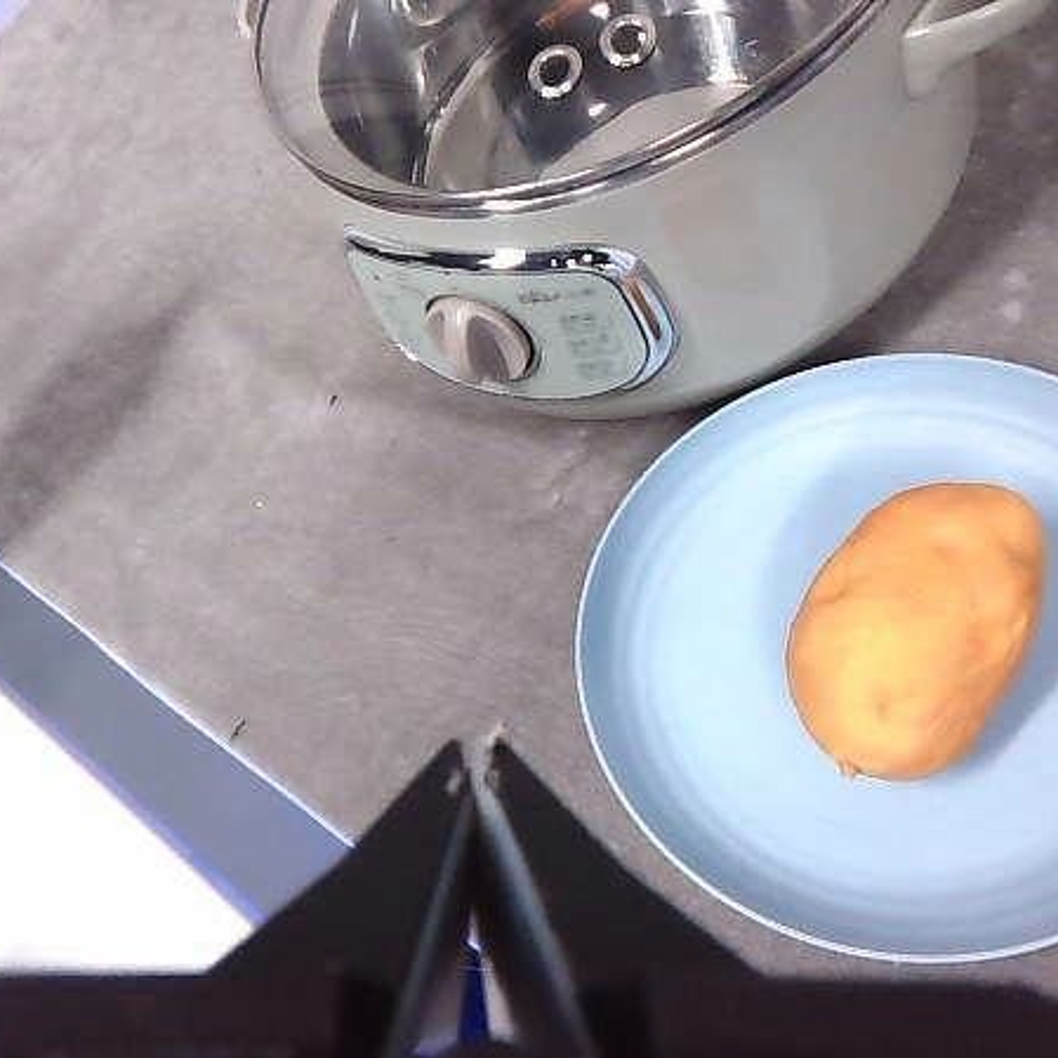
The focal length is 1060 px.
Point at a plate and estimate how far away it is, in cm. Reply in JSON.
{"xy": [1004, 854], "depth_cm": 31.0}
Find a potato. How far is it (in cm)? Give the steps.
Location: (915, 623)
Endpoints: (835, 759), (998, 488)
Size in the image = √((998 - 835)² + (759 - 488)²) = 316 px
Real size ≈ 9.1 cm
Depth = focal length × real size / size in the image = 1060 × 9.1 / 316 = 30.5 cm
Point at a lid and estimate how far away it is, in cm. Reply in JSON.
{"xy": [422, 104], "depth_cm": 45.0}
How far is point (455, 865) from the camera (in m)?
0.106
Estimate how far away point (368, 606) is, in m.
0.438
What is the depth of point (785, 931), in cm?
31.1
